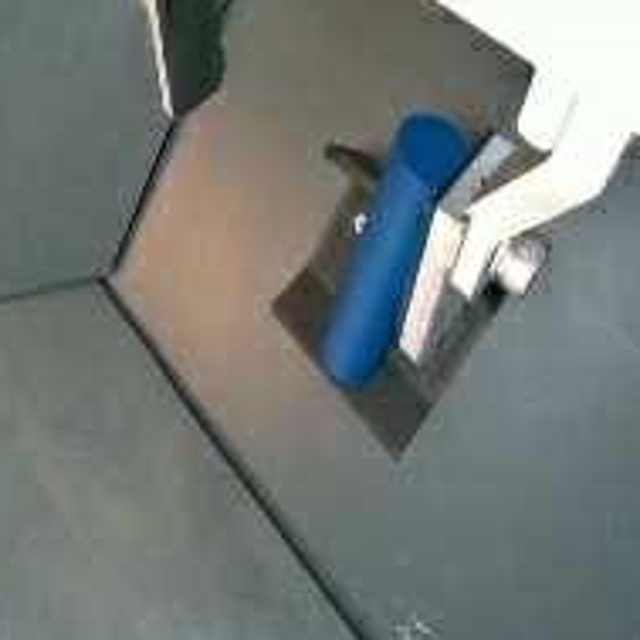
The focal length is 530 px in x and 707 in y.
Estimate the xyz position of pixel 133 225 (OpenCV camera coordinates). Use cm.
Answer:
(-17.3, -6.6, 47.5)

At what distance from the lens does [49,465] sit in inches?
16.94

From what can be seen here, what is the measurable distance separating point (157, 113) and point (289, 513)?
27.5 centimetres

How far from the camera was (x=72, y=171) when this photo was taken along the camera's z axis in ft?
1.428

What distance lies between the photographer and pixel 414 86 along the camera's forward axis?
1.193 ft

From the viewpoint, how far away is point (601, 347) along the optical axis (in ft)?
1.114

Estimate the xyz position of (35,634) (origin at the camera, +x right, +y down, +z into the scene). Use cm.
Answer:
(-21.7, 18.1, 39.0)

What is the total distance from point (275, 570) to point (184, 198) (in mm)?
245

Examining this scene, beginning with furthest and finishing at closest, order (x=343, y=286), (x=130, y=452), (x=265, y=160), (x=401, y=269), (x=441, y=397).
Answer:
(x=130, y=452) > (x=265, y=160) > (x=441, y=397) > (x=343, y=286) > (x=401, y=269)

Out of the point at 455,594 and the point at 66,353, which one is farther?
the point at 66,353

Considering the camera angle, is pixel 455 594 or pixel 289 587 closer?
pixel 455 594

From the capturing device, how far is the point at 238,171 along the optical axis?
42.4 centimetres

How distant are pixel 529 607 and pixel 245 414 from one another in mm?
234

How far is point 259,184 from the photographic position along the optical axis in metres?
0.418

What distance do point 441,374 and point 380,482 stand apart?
0.082 m

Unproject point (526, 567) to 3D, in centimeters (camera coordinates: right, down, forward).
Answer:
(13.8, 12.5, 37.3)

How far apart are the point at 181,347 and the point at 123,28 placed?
20.5 centimetres

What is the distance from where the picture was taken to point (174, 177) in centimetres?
45.0

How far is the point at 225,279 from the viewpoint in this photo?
44.1cm

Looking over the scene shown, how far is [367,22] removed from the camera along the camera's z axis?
371mm

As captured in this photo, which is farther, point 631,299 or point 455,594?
point 455,594

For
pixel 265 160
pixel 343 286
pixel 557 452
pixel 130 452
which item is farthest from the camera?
pixel 130 452

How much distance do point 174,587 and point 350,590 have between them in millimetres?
140
